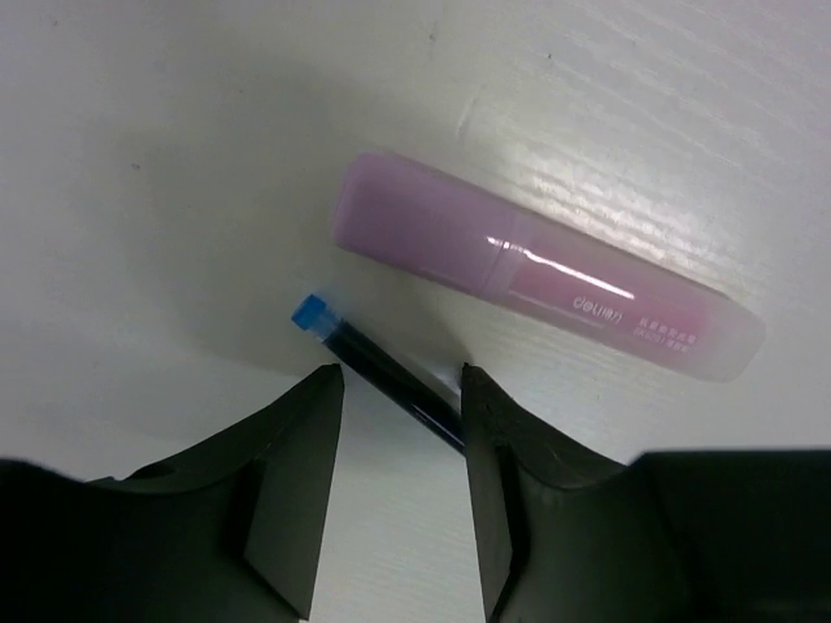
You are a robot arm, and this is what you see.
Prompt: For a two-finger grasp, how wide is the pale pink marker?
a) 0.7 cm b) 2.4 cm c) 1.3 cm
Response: b) 2.4 cm

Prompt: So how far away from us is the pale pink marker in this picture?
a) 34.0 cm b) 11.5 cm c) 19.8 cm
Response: b) 11.5 cm

